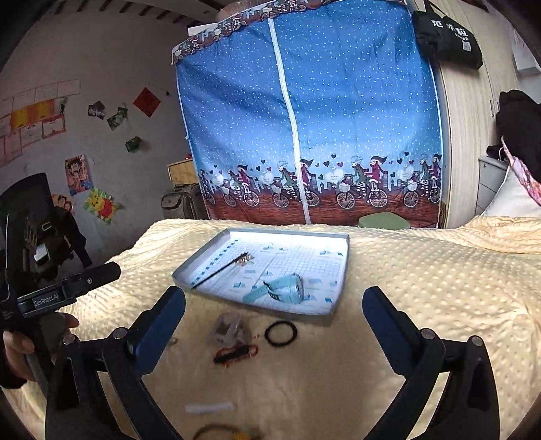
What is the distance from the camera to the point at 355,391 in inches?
6.73

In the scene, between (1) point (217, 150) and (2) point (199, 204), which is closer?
(1) point (217, 150)

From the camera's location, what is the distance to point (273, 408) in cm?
17.1

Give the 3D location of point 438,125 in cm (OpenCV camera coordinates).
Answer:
(84.0, -48.9, 72.4)

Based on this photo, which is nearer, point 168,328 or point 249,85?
point 168,328

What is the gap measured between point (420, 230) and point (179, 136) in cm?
299.1

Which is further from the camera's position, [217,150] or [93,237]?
[93,237]

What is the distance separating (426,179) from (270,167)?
85.2cm

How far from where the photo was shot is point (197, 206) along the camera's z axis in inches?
61.29

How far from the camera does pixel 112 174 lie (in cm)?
178.1

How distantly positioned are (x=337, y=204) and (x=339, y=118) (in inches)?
17.48

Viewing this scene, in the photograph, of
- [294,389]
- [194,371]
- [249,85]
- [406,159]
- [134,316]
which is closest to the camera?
[294,389]

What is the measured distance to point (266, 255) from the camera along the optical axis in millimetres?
508

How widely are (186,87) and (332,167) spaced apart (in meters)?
1.144

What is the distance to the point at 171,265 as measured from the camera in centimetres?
49.9

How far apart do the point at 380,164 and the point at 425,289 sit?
2.544 ft

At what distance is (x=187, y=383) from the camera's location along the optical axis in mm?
200

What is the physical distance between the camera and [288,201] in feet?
3.906

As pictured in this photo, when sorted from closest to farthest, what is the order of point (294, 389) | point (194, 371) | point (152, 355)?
point (152, 355)
point (294, 389)
point (194, 371)

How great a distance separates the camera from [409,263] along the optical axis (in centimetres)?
34.1

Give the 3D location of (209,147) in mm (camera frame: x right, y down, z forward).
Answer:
(-396, -472, 1268)

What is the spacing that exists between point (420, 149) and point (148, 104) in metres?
2.897

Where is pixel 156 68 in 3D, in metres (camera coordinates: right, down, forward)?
(-1.620, -2.174, 2.090)
